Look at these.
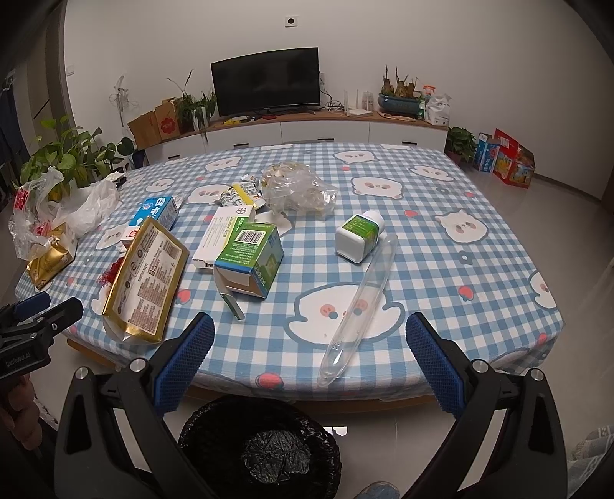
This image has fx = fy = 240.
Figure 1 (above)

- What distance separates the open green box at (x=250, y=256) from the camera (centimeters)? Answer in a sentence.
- Looking through the camera, the open green box at (x=250, y=256) is about 24.5 cm away.
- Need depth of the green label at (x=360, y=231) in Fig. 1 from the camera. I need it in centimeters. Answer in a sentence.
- The estimated depth of the green label at (x=360, y=231) in Fig. 1 from the camera is 27.6 cm.
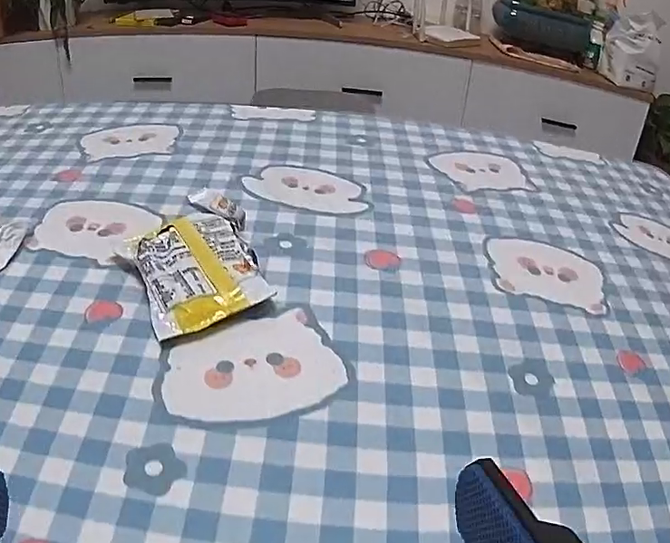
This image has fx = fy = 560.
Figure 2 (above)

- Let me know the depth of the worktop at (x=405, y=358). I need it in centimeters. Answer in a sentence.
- The worktop at (x=405, y=358) has a depth from the camera of 31.8 cm.
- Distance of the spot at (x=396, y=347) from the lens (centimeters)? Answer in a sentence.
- In this image, the depth of the spot at (x=396, y=347) is roughly 32.3 cm.
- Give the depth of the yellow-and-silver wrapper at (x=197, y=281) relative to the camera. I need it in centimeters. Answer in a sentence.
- Seen from the camera, the yellow-and-silver wrapper at (x=197, y=281) lies at a depth of 33.1 cm.
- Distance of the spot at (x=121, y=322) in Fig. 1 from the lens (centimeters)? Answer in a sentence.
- Measured from the camera, the spot at (x=121, y=322) in Fig. 1 is 18.0 cm away.
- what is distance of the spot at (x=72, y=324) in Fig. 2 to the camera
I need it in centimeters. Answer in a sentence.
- From the lens, the spot at (x=72, y=324) in Fig. 2 is about 30.6 cm away.
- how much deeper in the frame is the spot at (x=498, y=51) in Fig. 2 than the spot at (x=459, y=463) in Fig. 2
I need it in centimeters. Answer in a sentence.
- Subtracting the depth of the spot at (x=459, y=463) in Fig. 2 from that of the spot at (x=498, y=51) in Fig. 2 gives 115.7 cm.
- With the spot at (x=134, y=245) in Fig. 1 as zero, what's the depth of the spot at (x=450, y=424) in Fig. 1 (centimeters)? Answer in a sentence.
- Relative to the spot at (x=134, y=245) in Fig. 1, the spot at (x=450, y=424) in Fig. 1 is further back by 22.6 cm.
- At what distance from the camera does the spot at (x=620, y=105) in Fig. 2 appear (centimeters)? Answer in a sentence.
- The distance from the camera to the spot at (x=620, y=105) in Fig. 2 is 142.9 cm.
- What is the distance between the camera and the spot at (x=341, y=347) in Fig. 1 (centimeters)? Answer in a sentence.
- The distance from the camera to the spot at (x=341, y=347) in Fig. 1 comes out to 21.8 cm.
